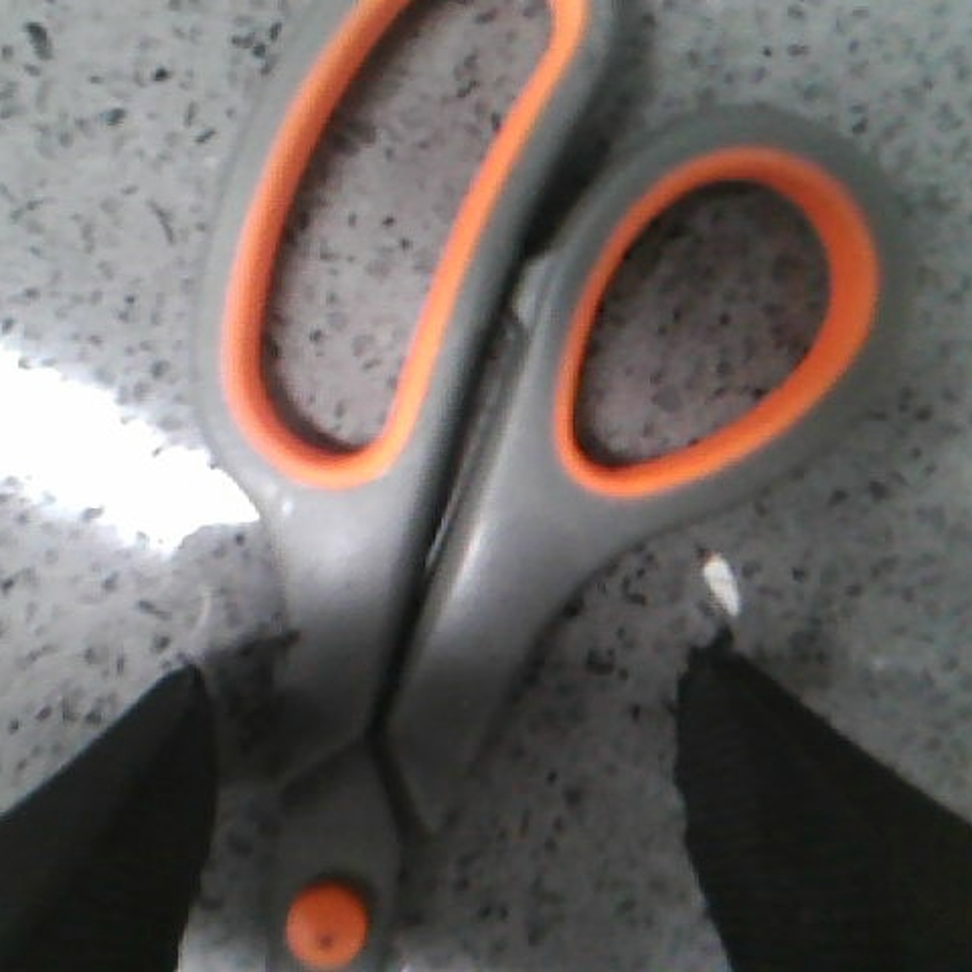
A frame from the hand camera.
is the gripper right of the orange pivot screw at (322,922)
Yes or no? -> Yes.
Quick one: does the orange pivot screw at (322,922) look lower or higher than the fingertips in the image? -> Lower.
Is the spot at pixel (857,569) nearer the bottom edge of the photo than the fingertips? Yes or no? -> No.
